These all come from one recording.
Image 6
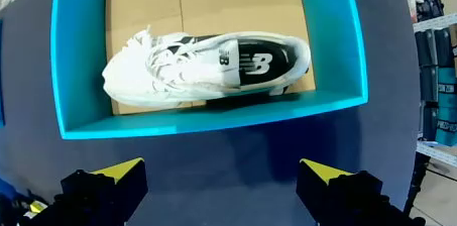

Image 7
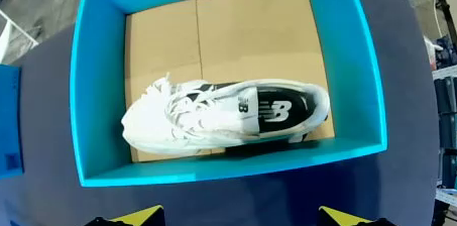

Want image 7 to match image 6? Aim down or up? down
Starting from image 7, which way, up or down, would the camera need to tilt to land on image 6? down
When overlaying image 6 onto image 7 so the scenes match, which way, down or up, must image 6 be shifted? down
